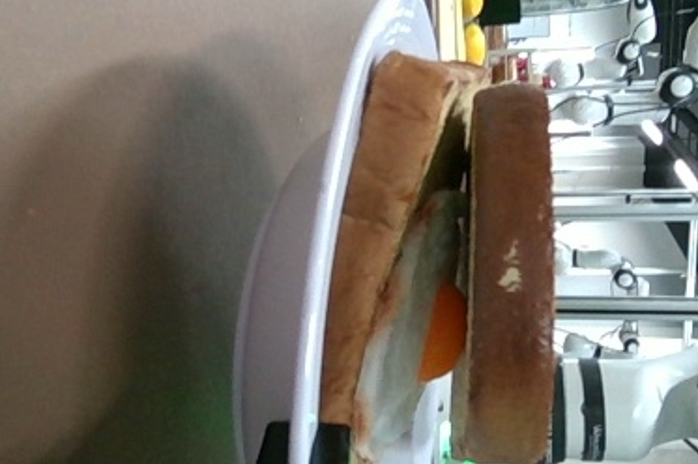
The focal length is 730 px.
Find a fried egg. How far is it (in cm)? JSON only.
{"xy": [431, 330], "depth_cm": 17.6}
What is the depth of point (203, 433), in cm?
22.0
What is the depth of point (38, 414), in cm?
14.6
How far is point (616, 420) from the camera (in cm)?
75.8
